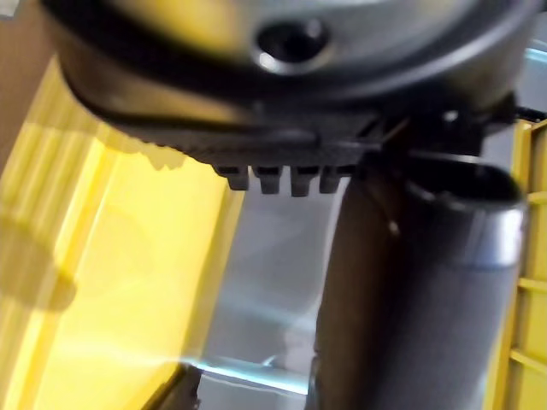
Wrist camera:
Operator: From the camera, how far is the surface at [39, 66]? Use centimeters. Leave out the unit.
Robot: 12.5
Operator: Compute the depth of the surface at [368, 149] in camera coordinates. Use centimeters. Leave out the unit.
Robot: 6.0
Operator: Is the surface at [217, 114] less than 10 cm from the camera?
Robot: Yes.
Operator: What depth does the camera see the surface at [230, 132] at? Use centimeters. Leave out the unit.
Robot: 5.4
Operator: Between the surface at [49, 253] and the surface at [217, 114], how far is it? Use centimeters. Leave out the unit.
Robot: 13.3
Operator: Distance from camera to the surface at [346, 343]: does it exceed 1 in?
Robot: Yes.
